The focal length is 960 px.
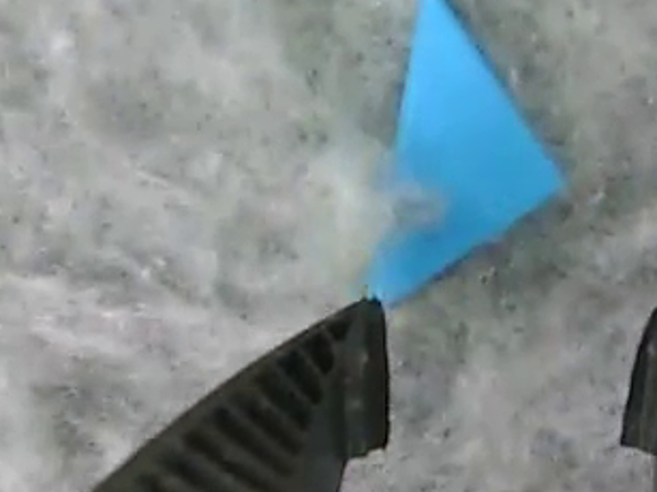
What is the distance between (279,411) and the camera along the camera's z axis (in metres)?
0.111

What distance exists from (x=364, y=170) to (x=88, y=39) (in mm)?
43

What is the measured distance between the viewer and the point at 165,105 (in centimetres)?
14.2

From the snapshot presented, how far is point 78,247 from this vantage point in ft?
0.485

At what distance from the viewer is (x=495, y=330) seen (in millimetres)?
146

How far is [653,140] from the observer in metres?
0.136

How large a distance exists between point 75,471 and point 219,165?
0.172 ft

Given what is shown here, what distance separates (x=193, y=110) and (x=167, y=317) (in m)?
0.031

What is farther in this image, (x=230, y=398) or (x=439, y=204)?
(x=439, y=204)

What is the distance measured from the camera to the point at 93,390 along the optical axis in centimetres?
15.3

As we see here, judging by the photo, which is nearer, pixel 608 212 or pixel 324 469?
pixel 324 469

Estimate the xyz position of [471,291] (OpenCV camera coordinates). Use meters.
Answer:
(0.021, 0.007, 0.144)

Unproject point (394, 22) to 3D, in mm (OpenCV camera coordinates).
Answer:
(9, -32, 136)

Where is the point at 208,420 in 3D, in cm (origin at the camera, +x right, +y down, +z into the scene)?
(-1.3, 1.9, 10.8)

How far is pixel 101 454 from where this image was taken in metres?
0.156

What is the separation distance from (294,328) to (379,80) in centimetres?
4.0

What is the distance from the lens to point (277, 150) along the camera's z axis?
142mm

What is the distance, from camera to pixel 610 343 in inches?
5.69

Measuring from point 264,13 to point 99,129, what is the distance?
2.9 cm

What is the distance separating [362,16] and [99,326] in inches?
2.37

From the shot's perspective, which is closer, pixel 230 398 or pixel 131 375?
pixel 230 398
